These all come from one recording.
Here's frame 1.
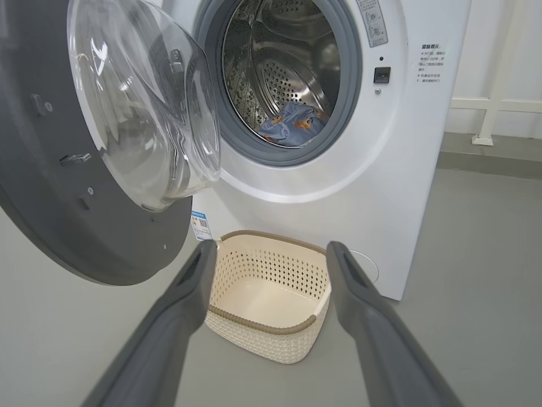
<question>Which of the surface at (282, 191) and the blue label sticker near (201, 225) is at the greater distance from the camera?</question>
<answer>the blue label sticker near (201, 225)</answer>
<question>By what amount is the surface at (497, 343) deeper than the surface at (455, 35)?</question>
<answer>17.5 cm</answer>
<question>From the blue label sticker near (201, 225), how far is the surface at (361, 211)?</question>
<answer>44.7 cm</answer>
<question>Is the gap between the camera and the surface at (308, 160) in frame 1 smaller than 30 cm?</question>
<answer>no</answer>
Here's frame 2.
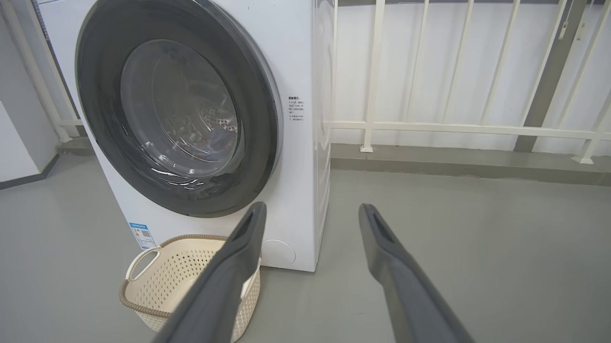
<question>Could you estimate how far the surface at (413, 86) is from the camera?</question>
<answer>117.3 cm</answer>
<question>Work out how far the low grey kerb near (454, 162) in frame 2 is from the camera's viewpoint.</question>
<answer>121.1 cm</answer>
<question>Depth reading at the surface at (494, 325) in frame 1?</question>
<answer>53.3 cm</answer>
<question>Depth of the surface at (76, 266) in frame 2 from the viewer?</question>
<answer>70.5 cm</answer>
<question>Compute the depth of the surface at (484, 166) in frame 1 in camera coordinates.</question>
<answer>103.9 cm</answer>
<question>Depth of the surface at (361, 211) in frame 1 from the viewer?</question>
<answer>51.0 cm</answer>
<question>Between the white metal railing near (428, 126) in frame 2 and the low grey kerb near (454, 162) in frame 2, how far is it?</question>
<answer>22.2 cm</answer>
